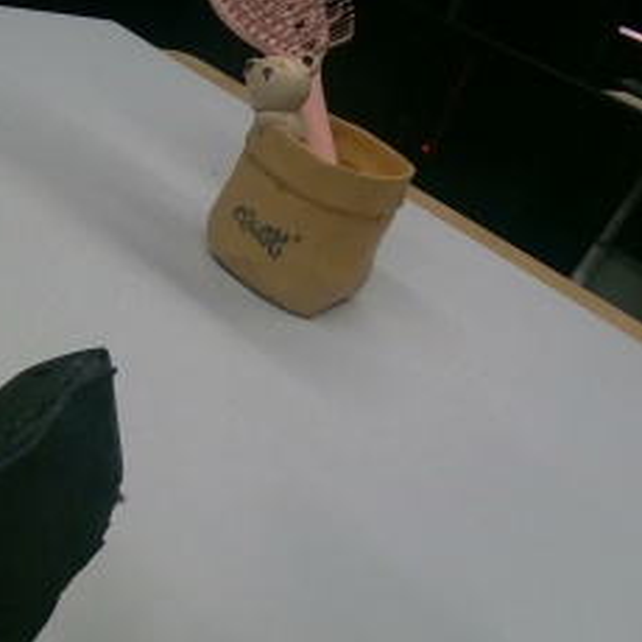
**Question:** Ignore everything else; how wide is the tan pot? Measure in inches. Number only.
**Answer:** 2.9

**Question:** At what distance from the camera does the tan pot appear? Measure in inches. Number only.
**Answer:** 10.5

